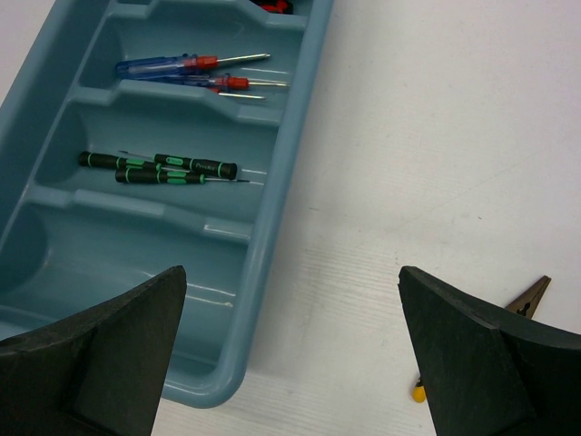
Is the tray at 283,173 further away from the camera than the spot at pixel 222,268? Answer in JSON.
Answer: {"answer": false}
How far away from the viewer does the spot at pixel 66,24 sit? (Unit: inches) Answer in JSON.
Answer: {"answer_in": 14.8}
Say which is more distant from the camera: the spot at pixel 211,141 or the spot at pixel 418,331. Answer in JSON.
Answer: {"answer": "spot at pixel 211,141"}
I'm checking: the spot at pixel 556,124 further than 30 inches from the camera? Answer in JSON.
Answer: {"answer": false}
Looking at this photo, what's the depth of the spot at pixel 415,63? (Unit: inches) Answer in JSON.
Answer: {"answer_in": 16.0}
